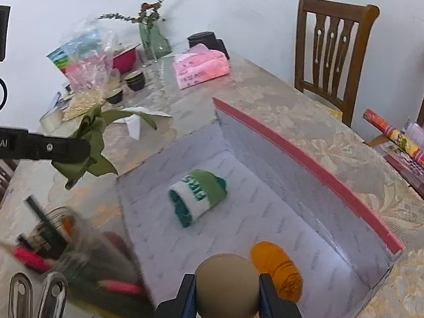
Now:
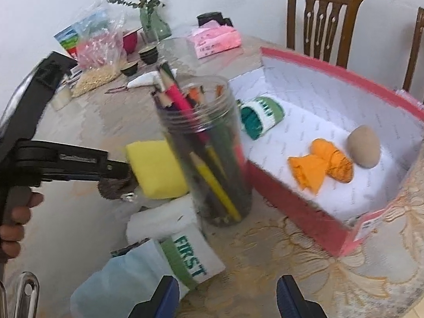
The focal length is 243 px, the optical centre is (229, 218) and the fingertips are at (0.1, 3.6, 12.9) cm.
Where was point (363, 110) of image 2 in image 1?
[320, 204]
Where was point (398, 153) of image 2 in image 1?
[360, 267]
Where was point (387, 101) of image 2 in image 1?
[346, 203]
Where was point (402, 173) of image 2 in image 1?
[357, 298]
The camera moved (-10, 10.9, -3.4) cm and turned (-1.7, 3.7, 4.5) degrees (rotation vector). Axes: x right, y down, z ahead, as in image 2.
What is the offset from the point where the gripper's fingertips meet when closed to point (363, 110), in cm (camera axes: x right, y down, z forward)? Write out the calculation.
Same point in image 1: (320, 204)
Lens distortion: too large to triangulate
Estimated depth ≈ 24.7 cm
Right of the camera ≈ 16.7 cm
Down from the camera ≈ -13.5 cm
Offset = (right, down, depth) - fingertips = (16.7, -13.5, 24.7) - (0.1, 3.6, 12.9) = (16.6, -17.1, 11.8) cm
Would closing now pinch that exact spot? no
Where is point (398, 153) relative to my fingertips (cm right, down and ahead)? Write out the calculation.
Same point in image 1: (360, 267)
Lens distortion: too large to triangulate
Estimated depth ≈ 23.6 cm
Right of the camera ≈ 20.7 cm
Down from the camera ≈ -8.0 cm
Offset = (right, down, depth) - fingertips = (20.7, -8.0, 23.6) - (0.1, 3.6, 12.9) = (20.6, -11.6, 10.7) cm
Would closing now pinch that exact spot? no
